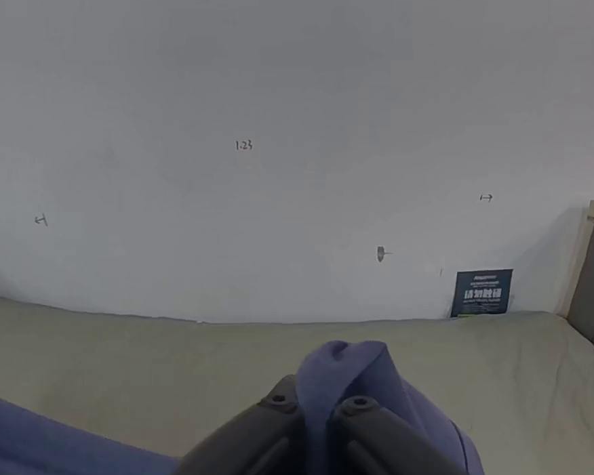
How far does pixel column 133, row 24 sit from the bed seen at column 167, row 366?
about 0.803 m

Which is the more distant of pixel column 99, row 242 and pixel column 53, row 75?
pixel column 99, row 242

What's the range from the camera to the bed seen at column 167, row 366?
about 0.842 m

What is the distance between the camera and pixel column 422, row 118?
about 0.834 m

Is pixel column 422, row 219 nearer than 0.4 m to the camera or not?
no

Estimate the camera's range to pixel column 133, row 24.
about 0.771 m

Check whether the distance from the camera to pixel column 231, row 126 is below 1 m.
yes

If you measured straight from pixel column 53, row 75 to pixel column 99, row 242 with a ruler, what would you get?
about 0.468 m

